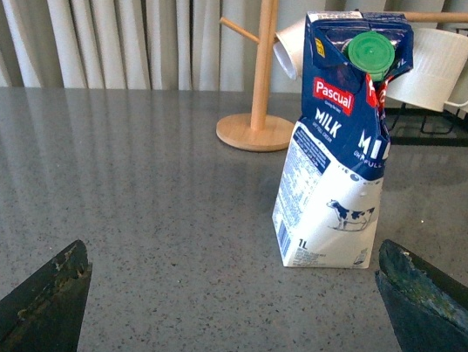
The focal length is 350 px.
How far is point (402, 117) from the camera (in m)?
0.59
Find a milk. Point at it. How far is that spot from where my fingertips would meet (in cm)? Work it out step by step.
Where the fingertips would meet: pixel (226, 245), depth ~ 10.2 cm
Milk: pixel (340, 146), depth ~ 24.3 cm
Ahead = object depth - fingertip depth = 24.3 - 10.2 = 14.1 cm
Right of the fingertips ~ 9.2 cm
Down from the fingertips ~ -3.9 cm
Total distance = sqrt(ahead**2 + right**2 + down**2) = sqrt(14.1**2 + 9.2**2 + (-3.9)**2) = 17.3 cm
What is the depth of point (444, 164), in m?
0.47
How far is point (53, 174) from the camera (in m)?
0.43
